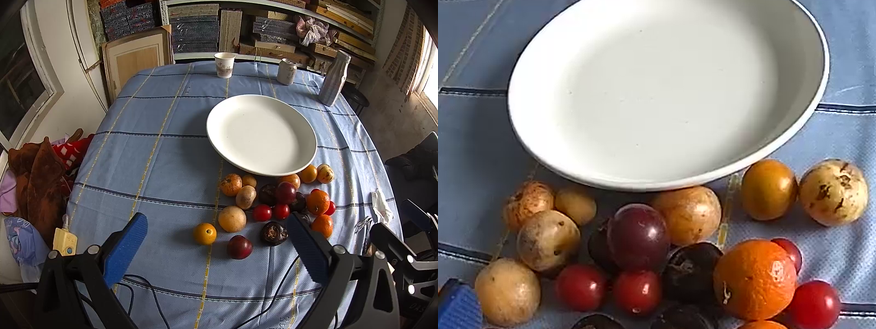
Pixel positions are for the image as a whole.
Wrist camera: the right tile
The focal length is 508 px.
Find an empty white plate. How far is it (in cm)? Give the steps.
Position in the image: (791, 38)
Opposite edges: (508, 115), (829, 46)
Size in the image = √((829 - 508)² + (115 - 46)²) = 328 px
Real size ≈ 25.4 cm
Distance from the camera = focal length · real size / size in the image = 508 · 25.4 / 328 = 39.3 cm
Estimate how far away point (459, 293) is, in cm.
10.2
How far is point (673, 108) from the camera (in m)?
0.396
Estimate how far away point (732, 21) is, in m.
0.454
